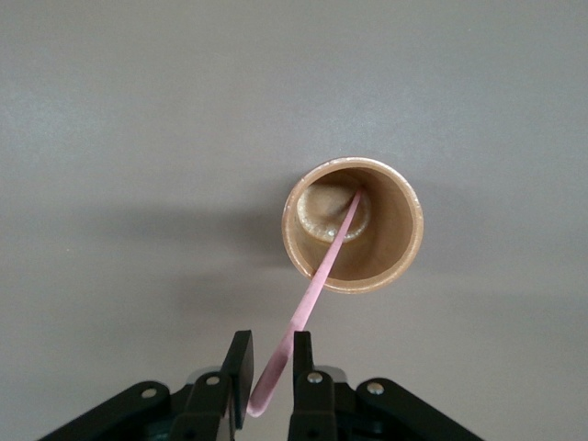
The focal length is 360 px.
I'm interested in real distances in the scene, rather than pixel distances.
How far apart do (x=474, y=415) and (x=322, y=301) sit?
0.624 ft

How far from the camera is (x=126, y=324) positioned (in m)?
0.344

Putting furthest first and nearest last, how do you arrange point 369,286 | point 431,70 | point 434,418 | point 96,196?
point 96,196
point 431,70
point 369,286
point 434,418

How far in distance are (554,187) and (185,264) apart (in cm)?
34.5

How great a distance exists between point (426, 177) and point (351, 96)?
99 millimetres

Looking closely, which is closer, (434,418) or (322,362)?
(434,418)

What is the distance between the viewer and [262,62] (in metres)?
0.310

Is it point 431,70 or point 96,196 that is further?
point 96,196

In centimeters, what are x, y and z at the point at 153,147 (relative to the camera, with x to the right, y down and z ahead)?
(-12.9, -6.8, 32.2)

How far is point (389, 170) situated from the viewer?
0.667 feet

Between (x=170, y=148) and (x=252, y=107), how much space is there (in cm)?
8.3

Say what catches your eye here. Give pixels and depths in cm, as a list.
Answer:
- chopstick [317, 279]: 18.9 cm
- orange-brown cup [403, 241]: 22.3 cm

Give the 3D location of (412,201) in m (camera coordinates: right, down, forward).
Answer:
(0.067, -0.012, 0.206)

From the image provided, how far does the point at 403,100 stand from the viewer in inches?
12.26

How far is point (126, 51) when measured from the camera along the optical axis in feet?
1.023

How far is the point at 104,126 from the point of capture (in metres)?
0.320

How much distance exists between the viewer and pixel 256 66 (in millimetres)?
311

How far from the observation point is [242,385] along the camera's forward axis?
0.430ft
